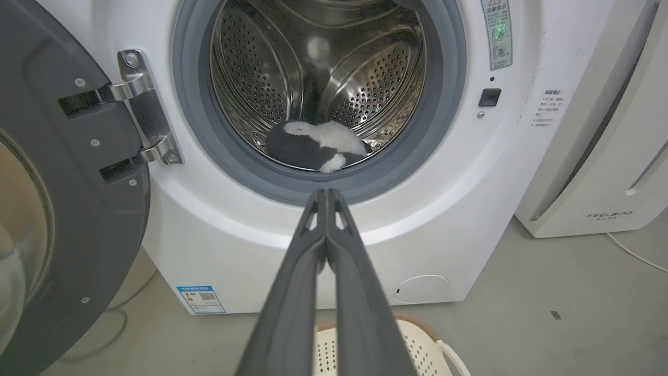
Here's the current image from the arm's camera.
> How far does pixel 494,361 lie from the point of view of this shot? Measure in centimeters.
50.1 cm
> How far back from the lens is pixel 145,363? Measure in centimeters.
50.8 cm
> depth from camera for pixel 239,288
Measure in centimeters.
50.0 cm
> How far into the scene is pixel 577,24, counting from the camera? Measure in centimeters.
25.2 cm
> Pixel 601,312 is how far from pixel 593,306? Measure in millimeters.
19 mm
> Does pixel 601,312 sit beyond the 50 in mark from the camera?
No
